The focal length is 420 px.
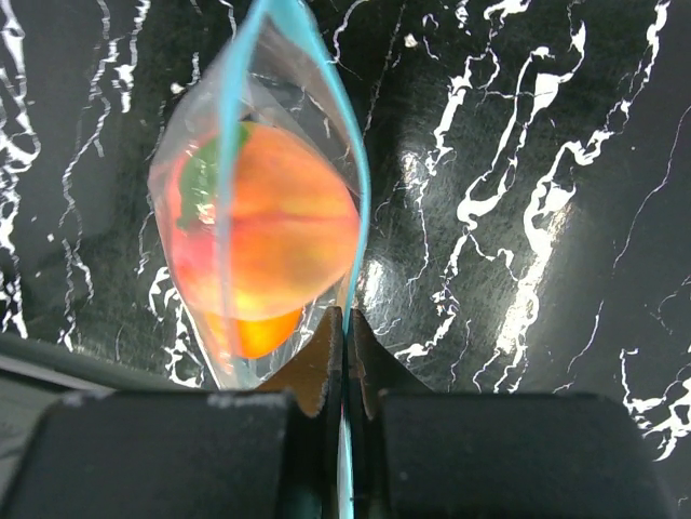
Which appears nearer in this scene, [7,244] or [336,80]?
[336,80]

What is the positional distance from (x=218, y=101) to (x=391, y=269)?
0.474ft

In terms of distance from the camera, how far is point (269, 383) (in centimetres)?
8.5

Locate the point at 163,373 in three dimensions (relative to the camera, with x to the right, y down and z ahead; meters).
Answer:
(-0.135, 0.079, 0.304)

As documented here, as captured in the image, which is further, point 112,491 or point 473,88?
point 473,88

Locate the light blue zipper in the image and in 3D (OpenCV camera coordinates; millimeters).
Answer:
(364, 199), at (9, -39, 257)

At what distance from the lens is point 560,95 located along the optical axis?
0.234 m

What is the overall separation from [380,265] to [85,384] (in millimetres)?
239

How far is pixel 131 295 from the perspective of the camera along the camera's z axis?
0.286 m

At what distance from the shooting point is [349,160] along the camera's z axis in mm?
251

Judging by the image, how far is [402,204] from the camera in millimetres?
258

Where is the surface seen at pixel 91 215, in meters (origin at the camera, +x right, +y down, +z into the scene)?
(-0.167, -0.031, 0.271)

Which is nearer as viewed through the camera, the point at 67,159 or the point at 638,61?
the point at 638,61

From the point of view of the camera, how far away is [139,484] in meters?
0.030

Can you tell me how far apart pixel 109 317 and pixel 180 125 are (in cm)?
14.3

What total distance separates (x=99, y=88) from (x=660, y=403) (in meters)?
0.414

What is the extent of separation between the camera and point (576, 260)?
261 millimetres

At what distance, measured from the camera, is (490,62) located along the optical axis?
232mm
